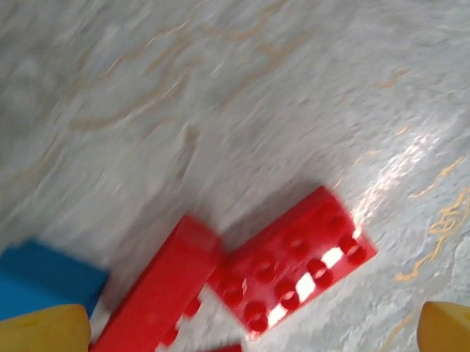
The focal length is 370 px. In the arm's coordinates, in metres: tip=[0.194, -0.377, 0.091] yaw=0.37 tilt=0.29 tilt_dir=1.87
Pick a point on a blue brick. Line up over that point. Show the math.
Blue brick: at (25, 284)
Where the gripper would land: (248, 251)
Offset right in the picture: about -0.083 m
Offset up in the picture: about -0.007 m
Picture right, in the arm's axes = (cos(yaw), sin(yaw)) = (cos(0.37), sin(0.37)) = (0.932, 0.362)
Picture up, in the arm's axes = (-sin(yaw), cos(yaw)) = (-0.362, 0.932)
Move = offset right * picture right + offset up * picture up = -0.083 * (0.932, 0.362) + (-0.007) * (-0.362, 0.932) = (-0.075, -0.037) m
Goal = tip + move = (0.194, -0.377) + (-0.075, -0.037) = (0.119, -0.414) m
Length of the move = sqrt((-0.075)^2 + (-0.037)^2) = 0.084 m
Already lined up (within 0.02 m)? 0.084 >= 0.02, so no
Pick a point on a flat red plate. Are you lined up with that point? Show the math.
Flat red plate: at (294, 261)
Where the gripper would land: (248, 251)
Offset right in the picture: about 0.018 m
Offset up in the picture: about -0.004 m
Picture right, in the arm's axes = (cos(yaw), sin(yaw)) = (cos(0.37), sin(0.37)) = (0.932, 0.362)
Picture up, in the arm's axes = (-sin(yaw), cos(yaw)) = (-0.362, 0.932)
Move = offset right * picture right + offset up * picture up = 0.018 * (0.932, 0.362) + (-0.004) * (-0.362, 0.932) = (0.018, 0.003) m
Goal = tip + move = (0.194, -0.377) + (0.018, 0.003) = (0.212, -0.374) m
Length of the move = sqrt(0.018^2 + 0.003^2) = 0.018 m
Lined up (within 0.02 m)? 0.018 < 0.02, so yes
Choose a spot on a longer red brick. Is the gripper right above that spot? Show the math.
Longer red brick: at (153, 307)
Where the gripper would land: (248, 251)
Offset right in the picture: about -0.037 m
Offset up in the picture: about -0.017 m
Picture right, in the arm's axes = (cos(yaw), sin(yaw)) = (cos(0.37), sin(0.37)) = (0.932, 0.362)
Picture up, in the arm's axes = (-sin(yaw), cos(yaw)) = (-0.362, 0.932)
Move = offset right * picture right + offset up * picture up = -0.037 * (0.932, 0.362) + (-0.017) * (-0.362, 0.932) = (-0.028, -0.029) m
Goal = tip + move = (0.194, -0.377) + (-0.028, -0.029) = (0.166, -0.406) m
Length of the move = sqrt((-0.028)^2 + (-0.029)^2) = 0.040 m
Lined up (within 0.02 m)? 0.040 >= 0.02, so no
